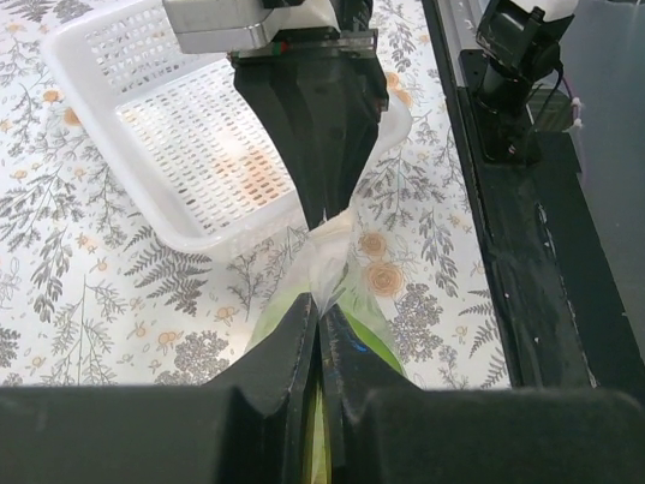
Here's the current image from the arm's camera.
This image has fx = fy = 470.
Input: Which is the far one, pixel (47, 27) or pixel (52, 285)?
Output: pixel (47, 27)
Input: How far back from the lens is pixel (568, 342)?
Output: around 45.1 cm
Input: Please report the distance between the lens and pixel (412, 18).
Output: around 70.3 cm
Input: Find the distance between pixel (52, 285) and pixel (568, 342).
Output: around 51.6 cm
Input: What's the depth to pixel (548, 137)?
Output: around 58.7 cm
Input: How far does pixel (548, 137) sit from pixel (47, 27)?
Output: around 71.0 cm
